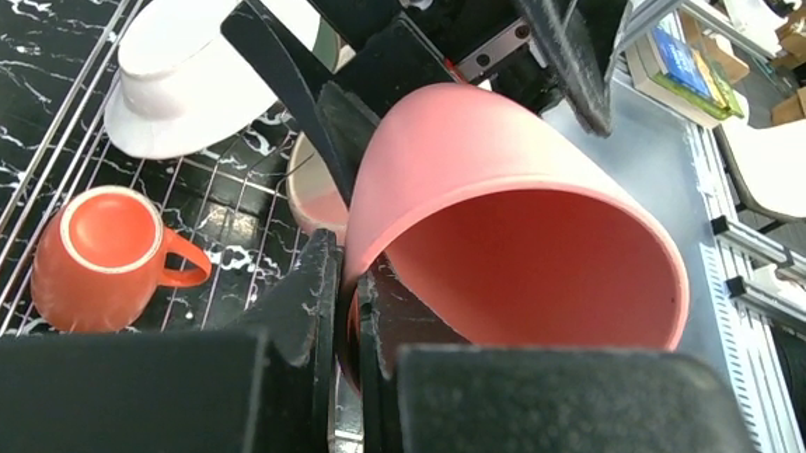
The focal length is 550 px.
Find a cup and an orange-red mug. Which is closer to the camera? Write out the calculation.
Cup: at (512, 230), depth ≈ 18.3 cm
Orange-red mug: at (104, 258), depth ≈ 31.6 cm
Depths: 18.3 < 31.6
Closer: cup
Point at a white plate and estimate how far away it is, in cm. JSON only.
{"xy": [182, 62], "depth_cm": 39.4}
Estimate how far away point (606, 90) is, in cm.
17.3
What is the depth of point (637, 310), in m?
0.143
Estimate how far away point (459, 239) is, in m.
0.194
